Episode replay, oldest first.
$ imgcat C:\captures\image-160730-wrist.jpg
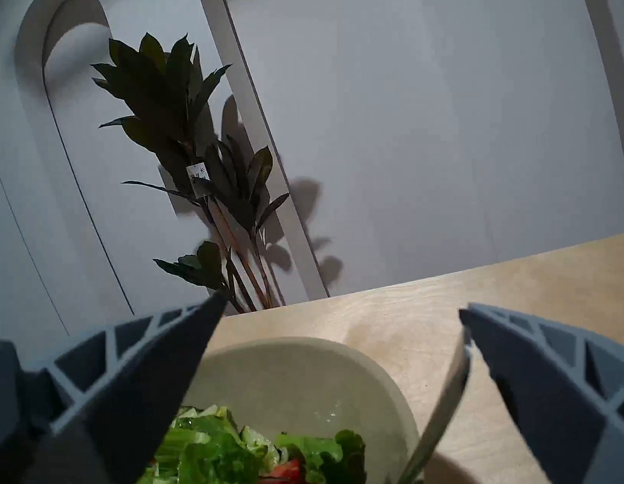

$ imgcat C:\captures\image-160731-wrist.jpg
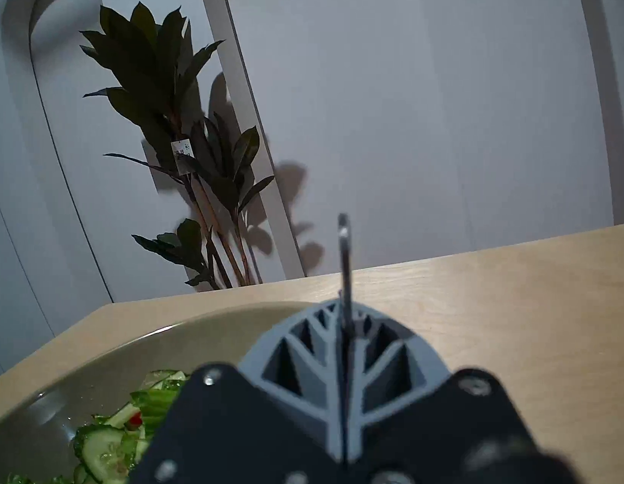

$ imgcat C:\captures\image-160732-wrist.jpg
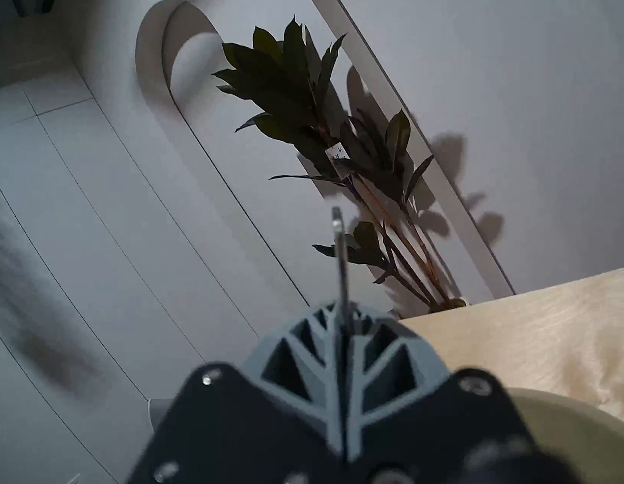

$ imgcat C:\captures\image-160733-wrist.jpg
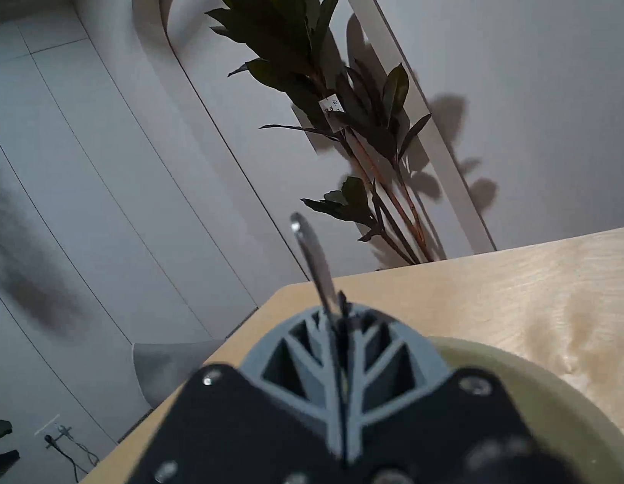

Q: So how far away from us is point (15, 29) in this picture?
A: Roughly 1904 mm.
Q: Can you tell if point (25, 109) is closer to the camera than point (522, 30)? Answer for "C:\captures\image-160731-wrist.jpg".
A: No.
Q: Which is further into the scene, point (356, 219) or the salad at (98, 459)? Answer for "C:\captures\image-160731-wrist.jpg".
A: Point (356, 219).
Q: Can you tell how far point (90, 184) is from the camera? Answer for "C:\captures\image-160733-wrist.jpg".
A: Roughly 2161 mm.
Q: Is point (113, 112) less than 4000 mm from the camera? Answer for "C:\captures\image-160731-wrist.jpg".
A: Yes.
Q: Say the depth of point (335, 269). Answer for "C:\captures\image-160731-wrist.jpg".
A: Roughly 1771 mm.
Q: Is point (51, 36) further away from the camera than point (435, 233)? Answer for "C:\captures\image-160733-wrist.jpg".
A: Yes.
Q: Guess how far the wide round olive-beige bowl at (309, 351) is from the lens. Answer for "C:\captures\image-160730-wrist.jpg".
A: Roughly 212 mm.
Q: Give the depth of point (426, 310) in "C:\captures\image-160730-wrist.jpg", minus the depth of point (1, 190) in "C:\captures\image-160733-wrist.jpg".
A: -1450 mm.
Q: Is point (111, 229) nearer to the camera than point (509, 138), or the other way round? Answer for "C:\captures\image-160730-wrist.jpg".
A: Point (509, 138).
